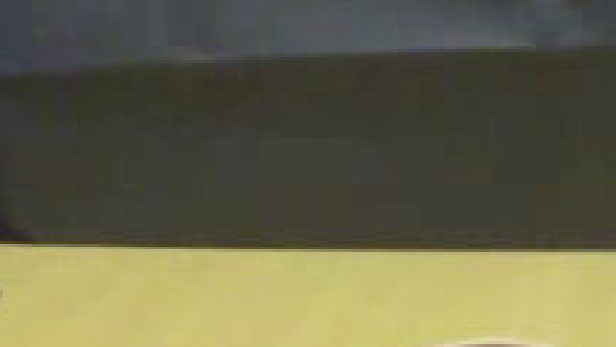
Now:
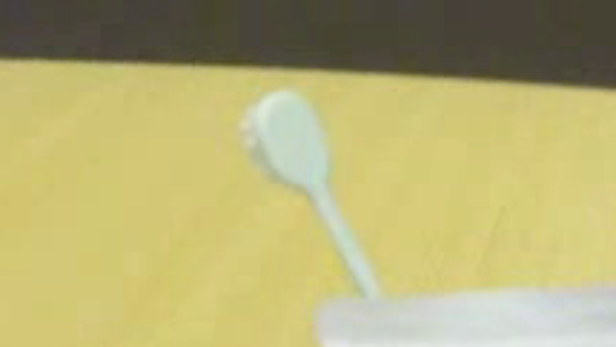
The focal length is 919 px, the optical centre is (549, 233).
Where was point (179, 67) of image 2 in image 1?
[212, 242]
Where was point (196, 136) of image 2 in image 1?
[239, 287]
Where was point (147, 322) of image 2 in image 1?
out of view
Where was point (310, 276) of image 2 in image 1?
out of view
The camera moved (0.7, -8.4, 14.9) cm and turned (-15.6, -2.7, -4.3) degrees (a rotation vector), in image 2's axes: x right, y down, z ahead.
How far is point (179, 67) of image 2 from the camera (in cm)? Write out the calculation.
Same point in image 1: (212, 242)
Lens distortion: too large to triangulate
Depth ≈ 57.1 cm
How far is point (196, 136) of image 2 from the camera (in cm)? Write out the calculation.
Same point in image 1: (239, 287)
Lens distortion: too large to triangulate
Depth ≈ 48.7 cm
